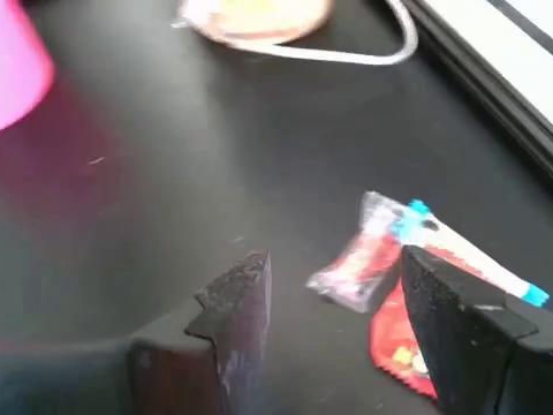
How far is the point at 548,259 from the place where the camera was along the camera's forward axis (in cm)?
22.9

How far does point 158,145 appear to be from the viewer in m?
0.289

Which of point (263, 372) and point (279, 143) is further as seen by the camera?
point (279, 143)

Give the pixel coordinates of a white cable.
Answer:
(312,53)

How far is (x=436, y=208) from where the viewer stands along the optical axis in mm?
251

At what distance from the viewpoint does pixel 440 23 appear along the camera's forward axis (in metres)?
0.312

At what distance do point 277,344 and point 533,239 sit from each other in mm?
180

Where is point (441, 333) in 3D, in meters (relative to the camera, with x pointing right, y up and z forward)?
(0.036, -0.028, 0.080)

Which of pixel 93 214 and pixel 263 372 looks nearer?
pixel 263 372

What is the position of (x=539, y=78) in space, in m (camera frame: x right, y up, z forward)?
(0.210, 0.102, 0.284)

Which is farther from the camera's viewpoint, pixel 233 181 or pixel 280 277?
pixel 233 181

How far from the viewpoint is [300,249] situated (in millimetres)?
244

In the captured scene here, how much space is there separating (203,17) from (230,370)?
0.297 metres

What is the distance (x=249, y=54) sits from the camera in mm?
327

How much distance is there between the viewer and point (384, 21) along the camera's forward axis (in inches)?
13.14

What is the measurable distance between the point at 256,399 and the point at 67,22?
1.219ft

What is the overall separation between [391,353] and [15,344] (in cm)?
21.9

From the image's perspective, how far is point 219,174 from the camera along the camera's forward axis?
27.4 cm
